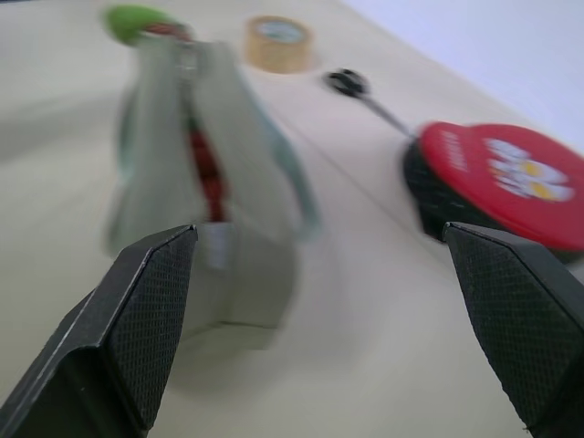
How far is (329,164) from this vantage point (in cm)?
41.9

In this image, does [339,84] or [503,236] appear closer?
[503,236]

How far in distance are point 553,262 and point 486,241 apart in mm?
13

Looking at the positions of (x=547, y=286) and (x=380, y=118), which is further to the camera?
(x=380, y=118)

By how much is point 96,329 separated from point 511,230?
1.241ft

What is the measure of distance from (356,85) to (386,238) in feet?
0.918

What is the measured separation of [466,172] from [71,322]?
0.389 metres

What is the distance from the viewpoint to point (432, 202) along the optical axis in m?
0.379

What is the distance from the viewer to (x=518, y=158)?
0.406 m

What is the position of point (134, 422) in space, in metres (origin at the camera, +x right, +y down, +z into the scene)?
(-0.028, 0.037, 0.065)

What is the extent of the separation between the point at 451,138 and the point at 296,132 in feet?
0.594

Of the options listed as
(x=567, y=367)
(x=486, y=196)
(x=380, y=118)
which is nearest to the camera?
(x=567, y=367)

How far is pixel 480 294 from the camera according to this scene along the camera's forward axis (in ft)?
0.275

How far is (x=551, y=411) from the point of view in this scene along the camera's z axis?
2.47 inches

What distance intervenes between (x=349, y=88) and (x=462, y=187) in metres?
0.248

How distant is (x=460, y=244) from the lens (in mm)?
92

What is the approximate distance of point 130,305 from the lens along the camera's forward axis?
0.205 ft

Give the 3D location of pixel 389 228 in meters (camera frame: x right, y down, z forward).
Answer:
(0.106, 0.010, 0.376)

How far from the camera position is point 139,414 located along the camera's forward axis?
0.065 m

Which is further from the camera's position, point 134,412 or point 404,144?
point 404,144

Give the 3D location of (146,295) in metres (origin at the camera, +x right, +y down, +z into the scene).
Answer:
(-0.027, 0.015, 0.068)

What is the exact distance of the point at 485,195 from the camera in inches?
13.94

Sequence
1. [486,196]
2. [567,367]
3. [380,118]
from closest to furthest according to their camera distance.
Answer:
1. [567,367]
2. [486,196]
3. [380,118]
